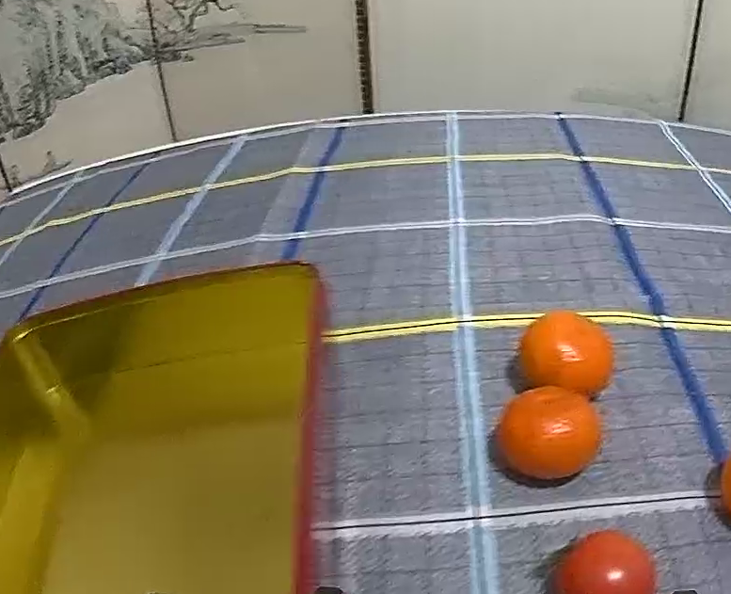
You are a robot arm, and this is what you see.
<question>Which object, the surface at (513, 270) or the surface at (396, 371), has more distance to the camera? Use a full sentence.</question>
<answer>In terms of distance to the camera, between the surface at (513, 270) and the surface at (396, 371) the larger belongs to the surface at (513, 270).</answer>
<question>Need the farther of the surface at (470, 572) and the surface at (205, 335) from the camera. Use a full sentence.</question>
<answer>Of the surface at (470, 572) and the surface at (205, 335), the more distant from the viewpoint is the surface at (205, 335).</answer>
<question>Is distance camera to the surface at (161, 387) smaller than 20 cm? Write 1 for yes and 0 for no.</question>
<answer>0</answer>
<question>camera to the surface at (704, 340) distance pls
Use a full sentence.</question>
<answer>Looking through the camera, the surface at (704, 340) is about 25.6 cm away.</answer>
<question>How far is the surface at (91, 400) from me, looking through this camera? Use a full sentence.</question>
<answer>In camera coordinates, the surface at (91, 400) has a depth of 28.3 cm.</answer>
<question>How far apart, point to point, are the surface at (470, 572) and the surface at (396, 371)? Use a full sentence.</question>
<answer>The direct distance between the surface at (470, 572) and the surface at (396, 371) works out to 10.7 cm.</answer>
